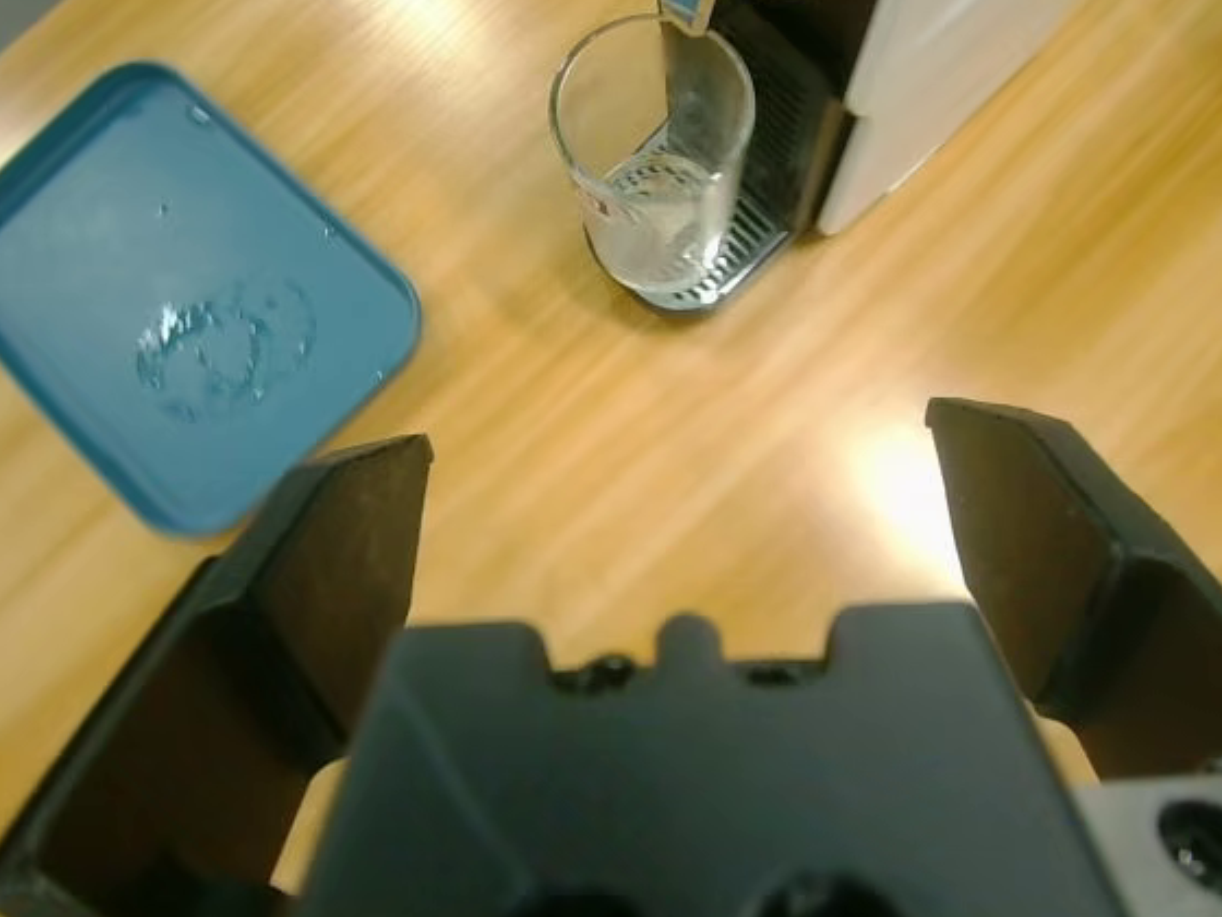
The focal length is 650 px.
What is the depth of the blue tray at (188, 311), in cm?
32.1
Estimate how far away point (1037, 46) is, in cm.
33.3
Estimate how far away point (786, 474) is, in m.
0.32
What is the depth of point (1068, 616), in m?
0.08
